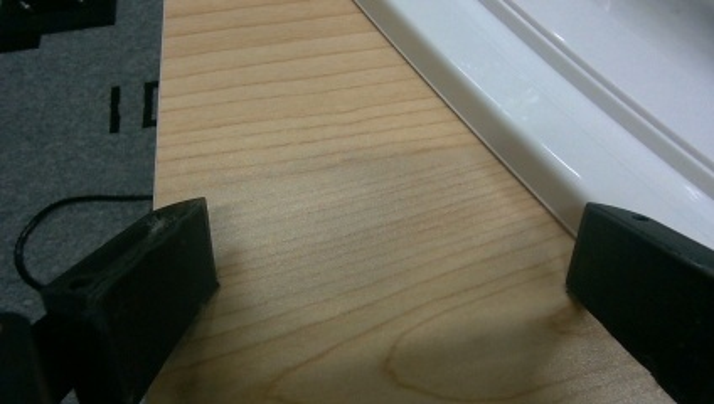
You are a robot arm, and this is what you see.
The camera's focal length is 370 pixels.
How far into the scene is the white lid seen at (591,110), counting from the camera? Answer in a sentence.
The distance between the lens and the white lid seen at (591,110) is 11.7 cm.

Estimate depth: pixel (660,179). Answer in a sentence.
The picture puts pixel (660,179) at a depth of 10.7 cm.

How much distance separates the camera from pixel (378,175)? Answer in a sentence.
Pixel (378,175) sits 11.2 cm from the camera.

Could you figure out which of pixel (63,31) and pixel (554,19) is farther away? Answer in a sentence.
Of pixel (63,31) and pixel (554,19), the camera is farther from pixel (63,31).

Which of pixel (517,276) and pixel (285,56) is at the greater distance from the camera? Answer in a sentence.
From the camera's viewpoint, the farther of pixel (517,276) and pixel (285,56) is pixel (285,56).

